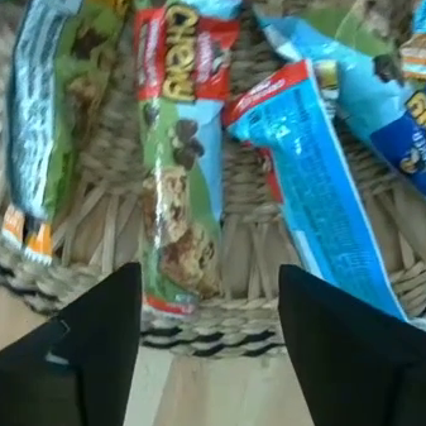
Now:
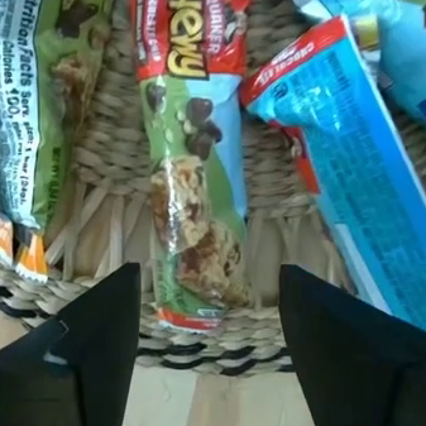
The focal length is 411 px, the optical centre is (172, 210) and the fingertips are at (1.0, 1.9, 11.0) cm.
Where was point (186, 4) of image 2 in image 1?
[181, 40]
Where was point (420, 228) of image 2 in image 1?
[360, 238]
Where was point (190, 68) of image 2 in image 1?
[181, 94]
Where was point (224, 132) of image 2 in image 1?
[206, 148]
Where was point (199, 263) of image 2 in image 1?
[179, 256]
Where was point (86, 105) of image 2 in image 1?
[92, 118]
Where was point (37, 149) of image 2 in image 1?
[50, 154]
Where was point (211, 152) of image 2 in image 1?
[194, 164]
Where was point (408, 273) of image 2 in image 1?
[350, 275]
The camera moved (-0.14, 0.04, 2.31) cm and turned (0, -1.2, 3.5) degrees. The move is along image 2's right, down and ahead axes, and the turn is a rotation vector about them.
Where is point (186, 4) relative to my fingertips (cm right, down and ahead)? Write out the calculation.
Match in image 1: (181, 40)
Lens distortion: small
Without the rotation = (181, 40) rotated by (0, 1.2, -3.5) degrees = (179, 39)
Parallax in y = 39 - 4 = 35 px
Pixels from centre = 39 - 210 = -171 px
Depth = (focal length * move down - pixels from centre * move ahead) / parallax = (411 * 0.04 - (-171) * 2.31) / 35 = (16.44 - (-395.01)) / 35 = 411.45 / 35 = 11.8 cm
Right of the camera = (x - centre x) * depth / focal length = (186 - 172) * 11.8 / 411 = 0.4 cm
Down from the camera = (y - centre y) * depth / focal length = (4 - 210) * 11.8 / 411 = -5.9 cm
Offset = (right, down, depth) - fingertips = (0.4, -5.9, 11.8) - (1.0, 1.9, 11.0) = (-0.6, -7.8, 0.8) cm
Between the fingers? no
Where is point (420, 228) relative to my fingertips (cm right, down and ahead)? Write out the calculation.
Match in image 1: (360, 238)
Lens distortion: small
Without the rotation = (360, 238) rotated by (0, 1.2, -3.5) degrees = (372, 226)
Parallax in x = 372 - 420 = -48 px
Pixels from centre = 372 - 172 = 200 px
Depth = (focal length * move right - pixels from centre * move ahead) / parallax = (411 * (-0.14) - 200 * 2.31) / (-48) = (-57.54 - 462) / (-48) = -519.54 / (-48) = 10.8 cm
Right of the camera = (x - centre x) * depth / focal length = (420 - 172) * 10.8 / 411 = 6.5 cm
Down from the camera = (y - centre y) * depth / focal length = (228 - 210) * 10.8 / 411 = 0.5 cm
Offset = (right, down, depth) - fingertips = (6.5, 0.5, 10.8) - (1.0, 1.9, 11.0) = (5.5, -1.4, -0.2) cm
Between the fingers? no
